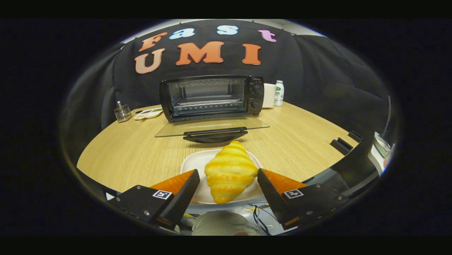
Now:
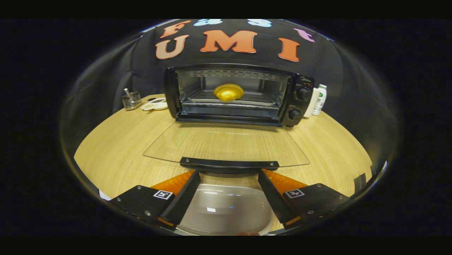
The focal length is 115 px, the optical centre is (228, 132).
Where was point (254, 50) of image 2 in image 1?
[221, 59]
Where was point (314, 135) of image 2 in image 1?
[278, 118]
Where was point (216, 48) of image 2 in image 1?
[189, 60]
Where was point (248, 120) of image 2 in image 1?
[223, 113]
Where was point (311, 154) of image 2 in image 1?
[275, 129]
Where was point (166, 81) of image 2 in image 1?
[160, 91]
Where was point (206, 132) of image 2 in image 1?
[194, 125]
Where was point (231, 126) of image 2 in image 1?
[211, 120]
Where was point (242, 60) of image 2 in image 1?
[212, 69]
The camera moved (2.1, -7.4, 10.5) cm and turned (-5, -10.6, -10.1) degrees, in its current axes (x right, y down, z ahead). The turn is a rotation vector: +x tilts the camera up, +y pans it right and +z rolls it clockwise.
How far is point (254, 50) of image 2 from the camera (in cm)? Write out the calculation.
Same point in image 1: (221, 59)
Lens distortion: too large to triangulate
Depth ≈ 54.8 cm
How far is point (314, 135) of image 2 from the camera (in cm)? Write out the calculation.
Same point in image 1: (278, 118)
Lens distortion: too large to triangulate
Depth ≈ 31.4 cm
